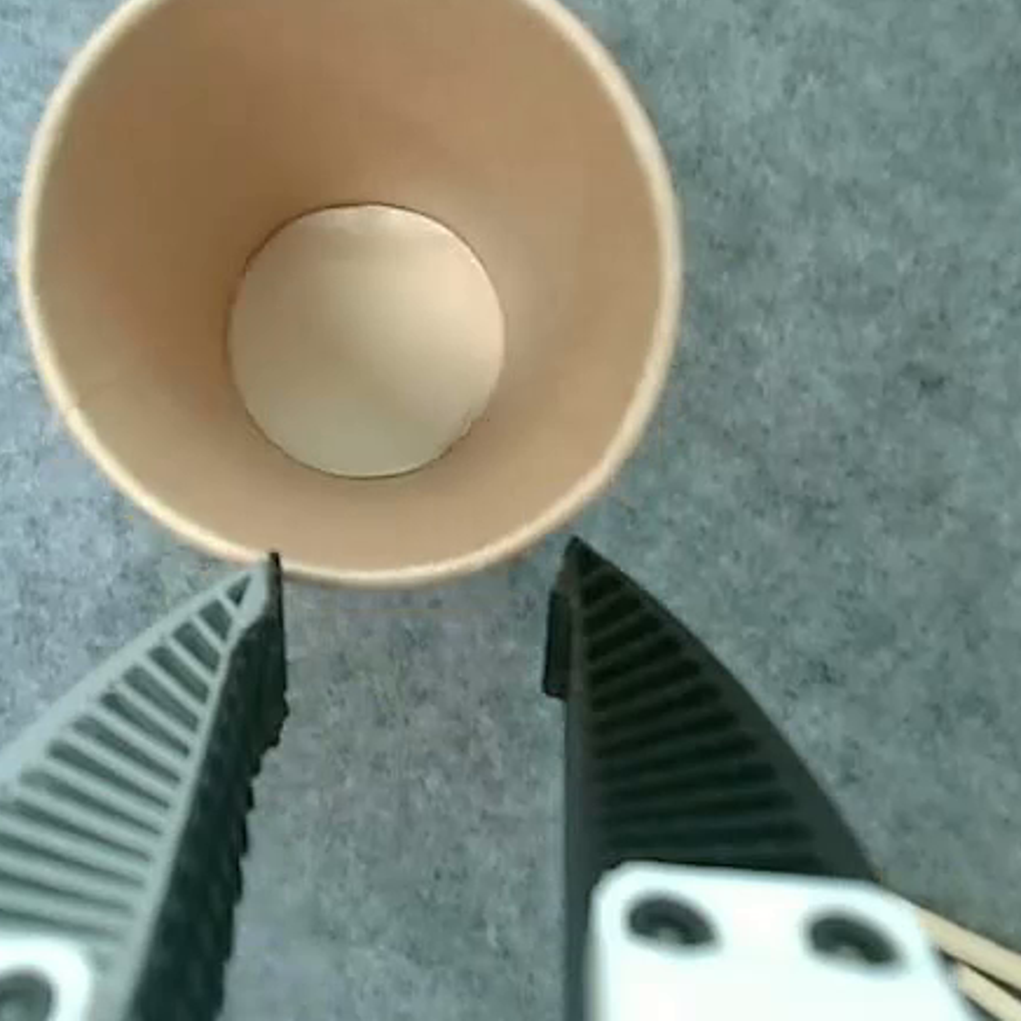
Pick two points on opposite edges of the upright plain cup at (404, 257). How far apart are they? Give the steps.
Physical size ~ 7.9 cm
Endpoints: (19, 222), (679, 282)
Apparent size = sqrt((679 - 19)**2 + (282 - 222)**2) = 663 px
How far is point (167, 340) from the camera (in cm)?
16.3
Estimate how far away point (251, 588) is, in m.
0.122
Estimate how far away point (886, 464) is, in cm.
19.8
